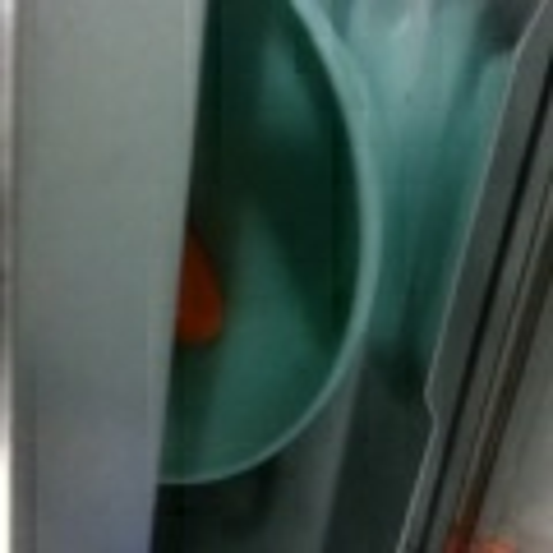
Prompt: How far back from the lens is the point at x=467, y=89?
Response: ~6.1 in

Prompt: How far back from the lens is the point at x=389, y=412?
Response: ~7.2 in

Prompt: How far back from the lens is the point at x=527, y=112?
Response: ~7.9 in

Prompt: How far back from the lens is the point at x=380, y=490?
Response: ~7.5 in

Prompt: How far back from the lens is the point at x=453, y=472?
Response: ~9.6 in

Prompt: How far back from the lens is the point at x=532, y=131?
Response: ~8.0 in

